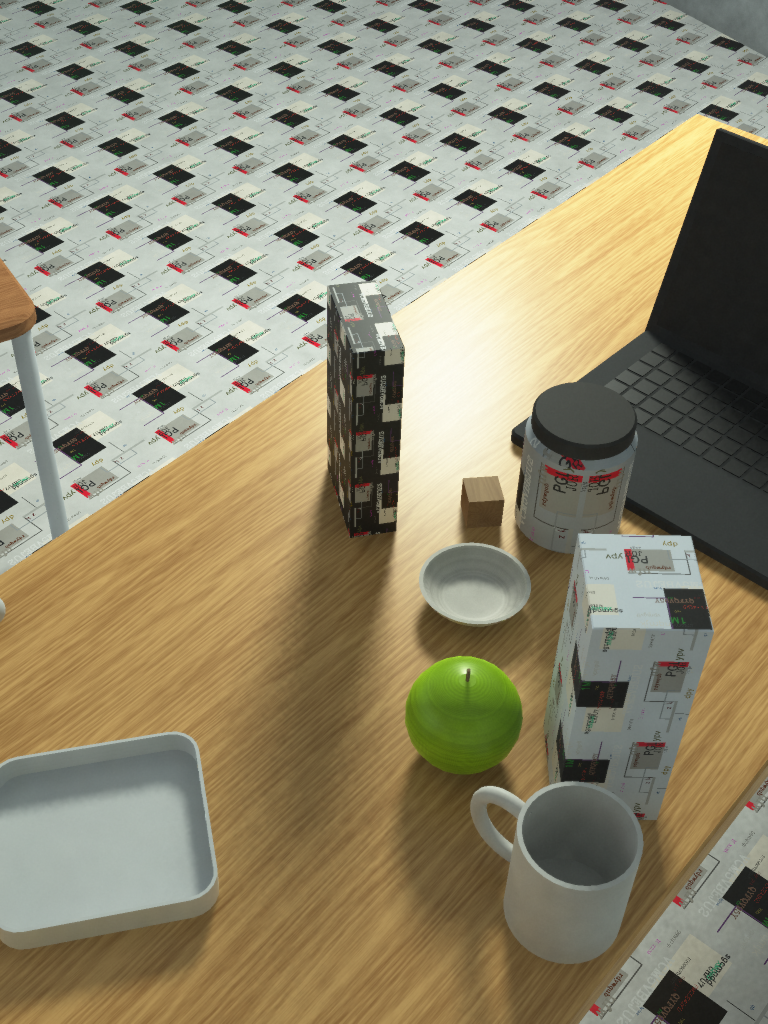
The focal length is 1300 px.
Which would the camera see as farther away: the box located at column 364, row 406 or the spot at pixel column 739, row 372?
spot at pixel column 739, row 372
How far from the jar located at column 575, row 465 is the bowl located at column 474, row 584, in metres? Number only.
0.117
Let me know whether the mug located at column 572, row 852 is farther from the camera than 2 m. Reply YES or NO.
NO
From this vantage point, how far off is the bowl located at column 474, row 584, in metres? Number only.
0.972
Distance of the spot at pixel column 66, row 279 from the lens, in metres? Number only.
2.609
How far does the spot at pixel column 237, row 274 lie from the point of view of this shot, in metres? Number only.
2.639
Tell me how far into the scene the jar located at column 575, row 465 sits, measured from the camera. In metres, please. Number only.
0.937
